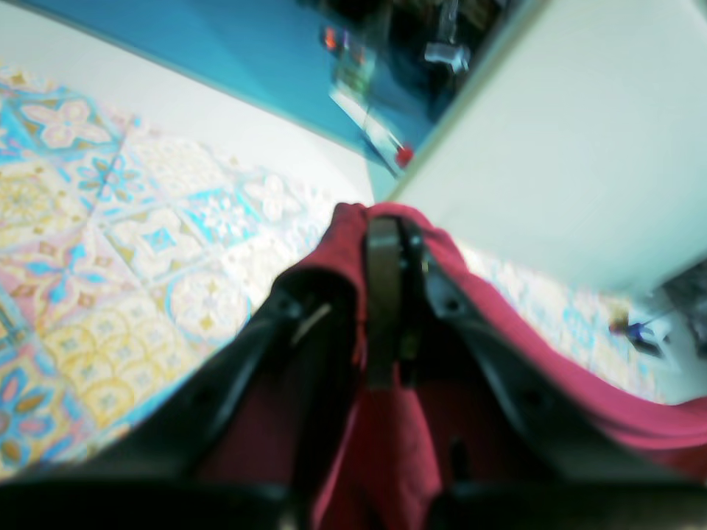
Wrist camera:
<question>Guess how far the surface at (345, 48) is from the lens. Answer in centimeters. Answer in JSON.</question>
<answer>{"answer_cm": 105.1}</answer>
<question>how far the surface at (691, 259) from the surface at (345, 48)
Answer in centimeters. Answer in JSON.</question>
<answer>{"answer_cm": 98.3}</answer>
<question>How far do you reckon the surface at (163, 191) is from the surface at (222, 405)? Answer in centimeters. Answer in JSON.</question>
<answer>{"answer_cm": 48.5}</answer>
